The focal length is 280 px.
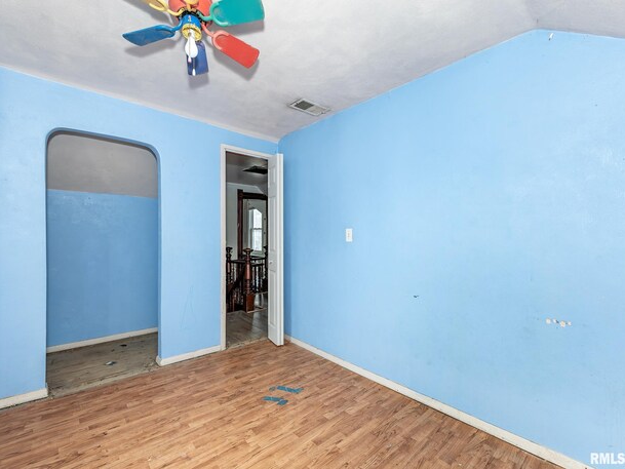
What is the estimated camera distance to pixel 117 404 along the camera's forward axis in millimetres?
2348

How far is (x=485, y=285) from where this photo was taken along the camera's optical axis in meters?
2.06

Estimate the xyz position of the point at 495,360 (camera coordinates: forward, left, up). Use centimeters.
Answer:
(202, -130, -90)

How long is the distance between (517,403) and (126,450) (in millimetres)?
2624

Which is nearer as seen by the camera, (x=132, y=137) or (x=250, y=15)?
(x=250, y=15)

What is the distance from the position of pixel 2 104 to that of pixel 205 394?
117 inches

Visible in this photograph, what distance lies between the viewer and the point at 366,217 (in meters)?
2.88

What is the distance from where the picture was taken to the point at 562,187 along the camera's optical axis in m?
1.76

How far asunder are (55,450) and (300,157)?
3.43m

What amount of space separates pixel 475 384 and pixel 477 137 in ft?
6.05

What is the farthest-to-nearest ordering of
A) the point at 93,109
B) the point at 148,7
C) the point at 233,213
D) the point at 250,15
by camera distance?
the point at 233,213
the point at 93,109
the point at 148,7
the point at 250,15

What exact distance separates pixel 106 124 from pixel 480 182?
3.39m

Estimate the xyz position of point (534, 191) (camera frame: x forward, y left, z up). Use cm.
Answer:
(186, -146, 28)

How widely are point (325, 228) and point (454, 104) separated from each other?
68.9 inches

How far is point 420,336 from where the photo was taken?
2.43 m

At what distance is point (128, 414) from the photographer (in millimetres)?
2227

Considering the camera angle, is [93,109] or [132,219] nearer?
[93,109]

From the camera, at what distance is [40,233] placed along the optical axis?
7.95 ft

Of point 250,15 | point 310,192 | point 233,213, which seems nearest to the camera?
point 250,15

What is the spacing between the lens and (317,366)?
3.08 metres

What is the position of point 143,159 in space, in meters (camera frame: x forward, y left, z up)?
(3.73, 2.26, 1.00)

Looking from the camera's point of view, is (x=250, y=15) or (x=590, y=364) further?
(x=590, y=364)

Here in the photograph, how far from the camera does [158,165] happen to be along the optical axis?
10.1 feet
